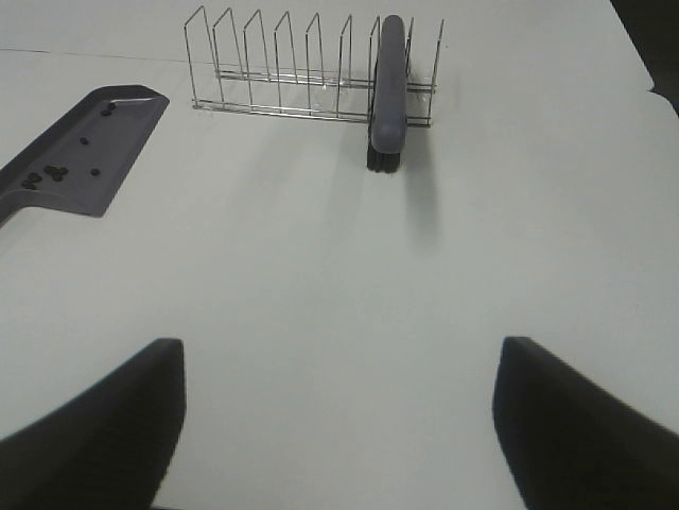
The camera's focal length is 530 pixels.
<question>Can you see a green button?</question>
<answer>nope</answer>
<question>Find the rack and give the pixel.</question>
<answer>286,64</answer>
